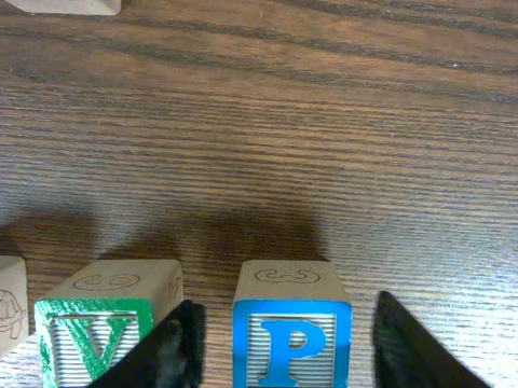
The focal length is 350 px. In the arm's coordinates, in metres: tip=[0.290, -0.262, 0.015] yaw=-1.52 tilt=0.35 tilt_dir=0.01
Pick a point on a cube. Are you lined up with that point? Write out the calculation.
Cube: at (291, 302)
Going straight down, the gripper lands at: (273, 318)
Error right in the picture ≈ 0.004 m
Error up in the picture ≈ 0.008 m
Picture right, in the arm's axes = (cos(yaw), sin(yaw)) = (cos(-1.52), sin(-1.52)) = (0.051, -0.999)
Picture up, in the arm's axes = (-sin(yaw), cos(yaw)) = (0.999, 0.051)
Move = error right · picture right + error up · picture up = 0.004 · (0.051, -0.999) + 0.008 · (0.999, 0.051) = (0.008, -0.004) m
Goal = tip + move = (0.290, -0.262) + (0.008, -0.004) = (0.298, -0.266) m
Distance to move = √(0.008² + (-0.004)²) = 0.009 m
Lined up (within 0.02 m)? 0.009 < 0.02, so yes
